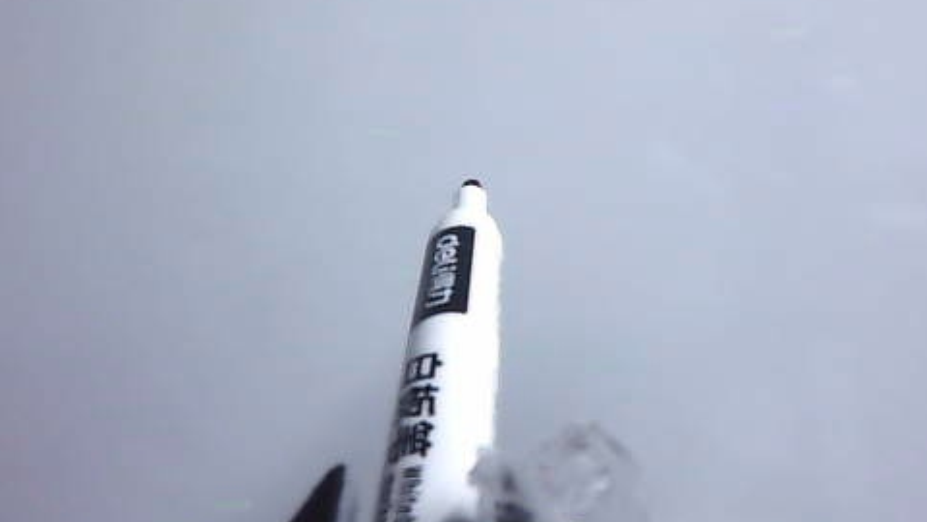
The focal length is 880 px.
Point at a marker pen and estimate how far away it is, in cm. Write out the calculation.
Position in the image: (447, 377)
Edges: (396, 388), (492, 406)
Span in the image = sqrt((492 - 396)^2 + (406 - 388)^2) = 98 px
Real span ≈ 1.4 cm
Depth = focal length * real span / span in the image = 880 * 1.4 / 98 = 12.6 cm
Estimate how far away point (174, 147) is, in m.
0.348
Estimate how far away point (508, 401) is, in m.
0.308
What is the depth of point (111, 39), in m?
0.356
